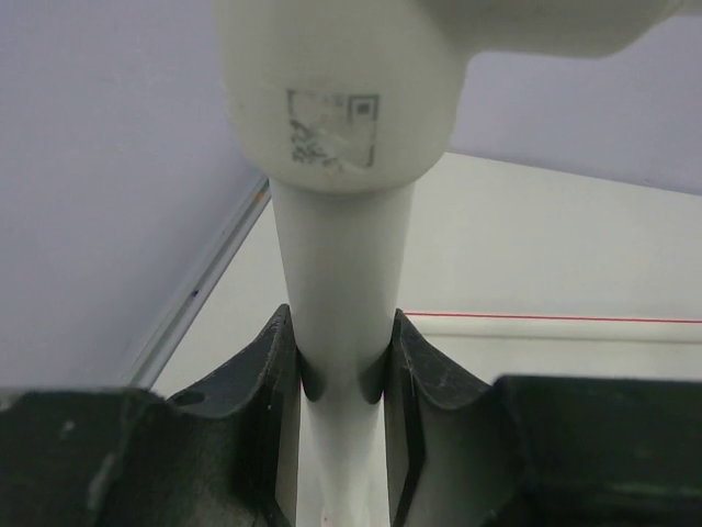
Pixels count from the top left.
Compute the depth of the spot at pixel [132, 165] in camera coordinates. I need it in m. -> 0.406m.
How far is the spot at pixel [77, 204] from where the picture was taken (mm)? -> 357mm.
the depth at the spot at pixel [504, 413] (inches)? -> 1.6in.
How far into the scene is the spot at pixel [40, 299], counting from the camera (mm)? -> 343mm.
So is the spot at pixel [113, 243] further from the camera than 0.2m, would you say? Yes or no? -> Yes.
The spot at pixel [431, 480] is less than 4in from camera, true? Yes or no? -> Yes.
